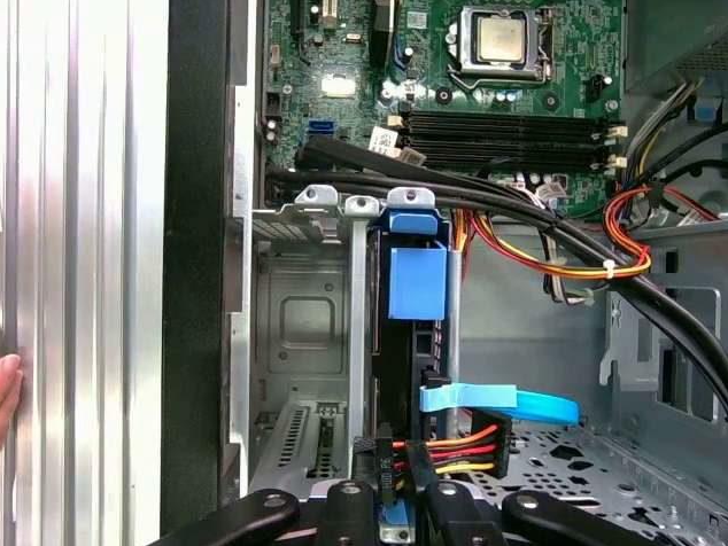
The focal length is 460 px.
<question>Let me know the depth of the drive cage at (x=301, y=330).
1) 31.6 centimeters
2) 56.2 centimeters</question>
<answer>1)</answer>
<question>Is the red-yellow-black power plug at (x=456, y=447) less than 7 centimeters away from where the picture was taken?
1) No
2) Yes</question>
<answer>1)</answer>
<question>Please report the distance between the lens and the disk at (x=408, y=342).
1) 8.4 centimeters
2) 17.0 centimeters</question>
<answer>2)</answer>
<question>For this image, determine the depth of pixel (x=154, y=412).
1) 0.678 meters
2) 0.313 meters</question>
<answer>2)</answer>
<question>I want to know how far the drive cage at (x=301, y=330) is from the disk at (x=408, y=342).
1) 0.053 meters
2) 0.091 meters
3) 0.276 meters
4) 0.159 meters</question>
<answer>4)</answer>
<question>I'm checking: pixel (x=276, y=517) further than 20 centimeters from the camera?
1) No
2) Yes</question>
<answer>1)</answer>
